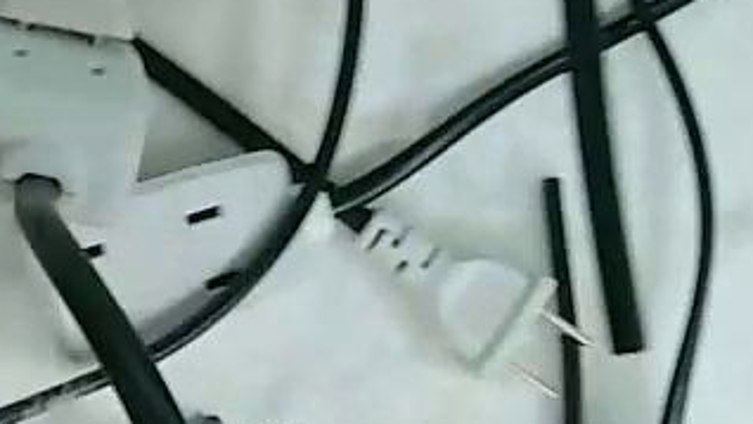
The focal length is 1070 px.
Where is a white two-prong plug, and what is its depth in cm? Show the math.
Pixel: (491, 311)
Edge pixels: (449, 350), (485, 260)
Size in the image = √((485 - 449)² + (350 - 260)²) = 97 px
Actual size ≈ 1.9 cm
Distance from the camera = focal length · actual size / size in the image = 1070 · 1.9 / 97 = 21.0 cm
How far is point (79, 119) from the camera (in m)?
0.153
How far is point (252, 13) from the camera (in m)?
0.205
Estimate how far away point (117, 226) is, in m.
0.180
